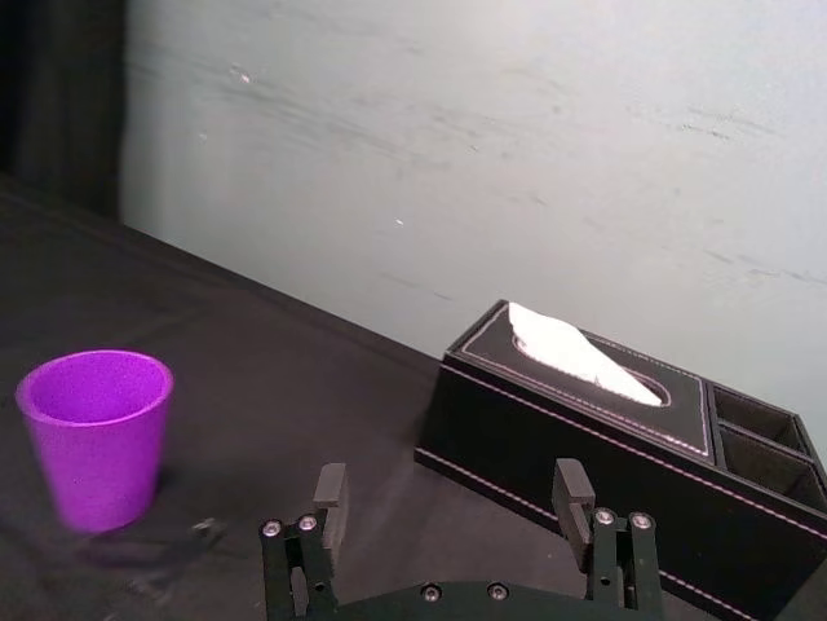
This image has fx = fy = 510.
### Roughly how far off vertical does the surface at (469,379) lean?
1°

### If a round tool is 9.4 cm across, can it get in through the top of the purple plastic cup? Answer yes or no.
no

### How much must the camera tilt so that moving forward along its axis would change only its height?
65°

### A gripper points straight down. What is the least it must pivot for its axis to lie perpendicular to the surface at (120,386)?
82°

